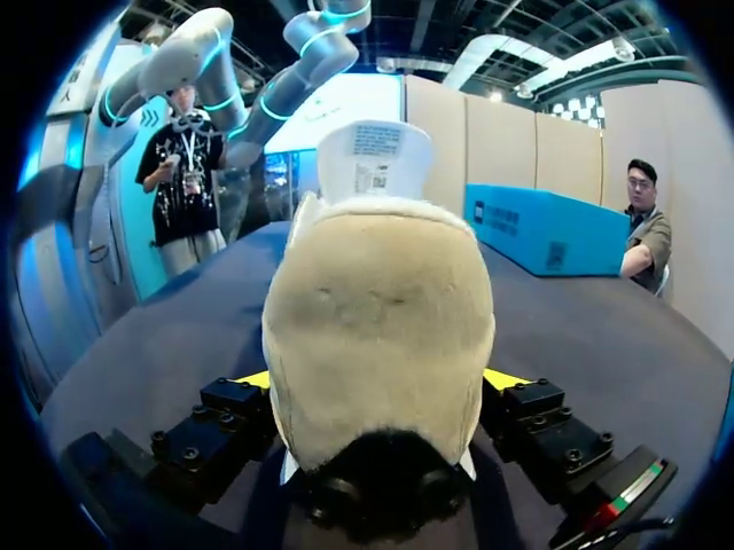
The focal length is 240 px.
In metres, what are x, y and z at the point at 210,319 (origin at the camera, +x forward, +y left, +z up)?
(0.217, 0.193, -0.042)

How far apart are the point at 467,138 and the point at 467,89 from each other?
4.237 meters

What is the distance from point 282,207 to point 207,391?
217.7 centimetres

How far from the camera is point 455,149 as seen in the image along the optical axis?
1847mm

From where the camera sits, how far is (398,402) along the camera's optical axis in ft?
0.188

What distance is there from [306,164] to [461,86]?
16.748 ft

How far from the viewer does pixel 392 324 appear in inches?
2.30

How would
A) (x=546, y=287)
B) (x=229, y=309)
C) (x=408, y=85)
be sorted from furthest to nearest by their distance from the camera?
(x=408, y=85) > (x=546, y=287) > (x=229, y=309)

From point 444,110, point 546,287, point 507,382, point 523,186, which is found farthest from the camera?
point 523,186

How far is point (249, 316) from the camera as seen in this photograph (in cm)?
23.0

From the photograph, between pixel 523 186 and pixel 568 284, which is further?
pixel 523 186

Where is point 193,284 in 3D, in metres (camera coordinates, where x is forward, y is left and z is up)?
(0.302, 0.307, -0.005)

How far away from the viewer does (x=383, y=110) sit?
146.6cm

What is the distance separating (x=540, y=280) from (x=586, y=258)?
0.455 ft

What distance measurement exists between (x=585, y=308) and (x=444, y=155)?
6.457 feet

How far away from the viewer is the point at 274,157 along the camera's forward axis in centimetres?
177.5

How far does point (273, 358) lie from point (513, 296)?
0.295m

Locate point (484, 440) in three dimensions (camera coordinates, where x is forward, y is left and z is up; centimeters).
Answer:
(10.5, -5.7, -8.9)

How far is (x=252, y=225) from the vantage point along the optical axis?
189.0cm

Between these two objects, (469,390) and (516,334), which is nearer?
(469,390)

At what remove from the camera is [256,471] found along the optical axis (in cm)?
8.4

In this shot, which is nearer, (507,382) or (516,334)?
(507,382)

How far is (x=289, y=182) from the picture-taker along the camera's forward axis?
1907 mm
